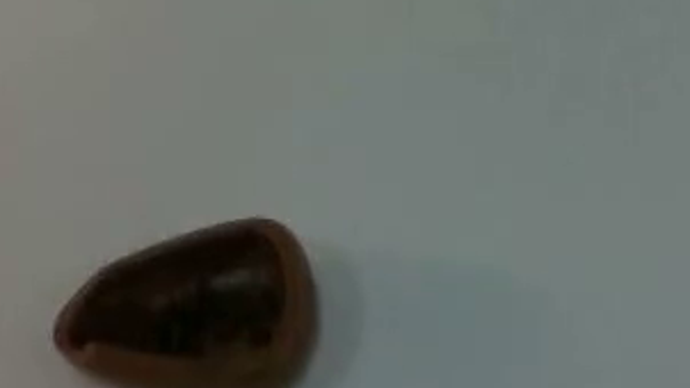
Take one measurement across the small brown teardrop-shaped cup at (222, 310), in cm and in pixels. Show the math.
Actual size ≈ 9.2 cm
Edge pixels: (62, 310), (314, 310)
Apparent size = 314 - 62 = 252 px
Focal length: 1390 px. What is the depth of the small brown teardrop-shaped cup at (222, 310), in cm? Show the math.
Distance = focal length * actual size / apparent size = 1390 * 9.2 / 252 = 50.7 cm
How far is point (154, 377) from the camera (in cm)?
48.6
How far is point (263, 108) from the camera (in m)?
0.60
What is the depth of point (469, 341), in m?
0.51
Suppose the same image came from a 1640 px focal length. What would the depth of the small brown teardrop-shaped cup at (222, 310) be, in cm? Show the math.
Distance = focal length * actual size / apparent size = 1640 * 9.2 / 252 = 59.9 cm
